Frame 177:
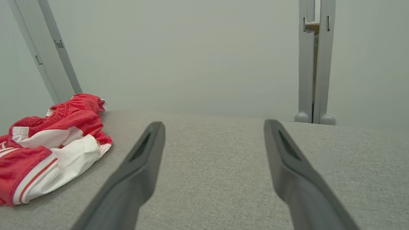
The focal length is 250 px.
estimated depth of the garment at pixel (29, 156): 13.9 inches
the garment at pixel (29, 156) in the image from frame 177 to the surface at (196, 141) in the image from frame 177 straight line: 9.7 inches
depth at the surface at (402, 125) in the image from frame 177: 24.2 inches
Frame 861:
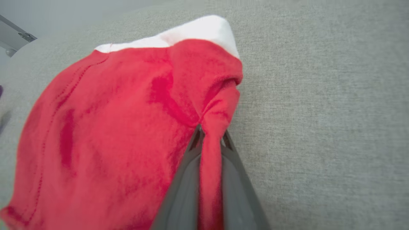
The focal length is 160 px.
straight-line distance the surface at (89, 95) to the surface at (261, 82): 6.1 inches
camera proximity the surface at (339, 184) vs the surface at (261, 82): The surface at (339, 184)
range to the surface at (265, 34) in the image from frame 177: 26.2 inches
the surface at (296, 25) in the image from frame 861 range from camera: 6.3 inches
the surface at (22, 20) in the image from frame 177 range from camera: 37.5 inches
